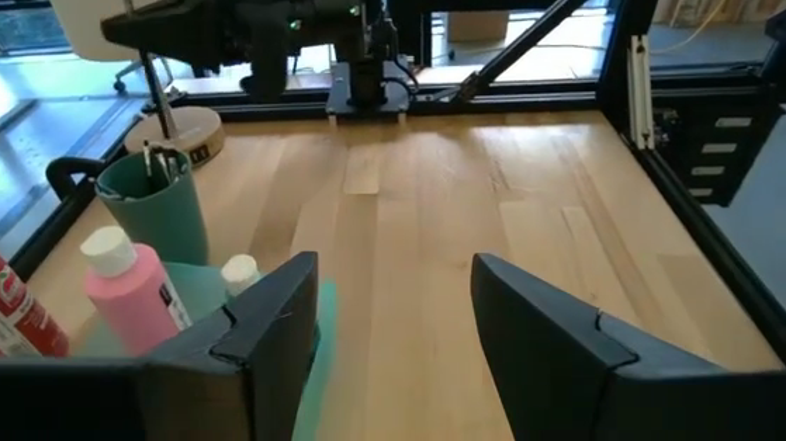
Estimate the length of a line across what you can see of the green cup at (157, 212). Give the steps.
Real size: about 7.1 cm
Edges: (119, 222), (198, 202)
Apparent size = sqrt((198 - 119)^2 + (222 - 202)^2) = 81 px
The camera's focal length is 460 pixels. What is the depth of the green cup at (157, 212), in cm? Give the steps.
Distance = focal length * real size / apparent size = 460 * 7.1 / 81 = 40.3 cm
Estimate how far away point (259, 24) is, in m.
0.294
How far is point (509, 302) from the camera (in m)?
0.084
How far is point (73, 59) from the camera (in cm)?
349.3
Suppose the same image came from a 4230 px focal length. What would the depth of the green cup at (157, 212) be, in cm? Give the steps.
Distance = focal length * real size / apparent size = 4230 * 7.1 / 81 = 370.8 cm
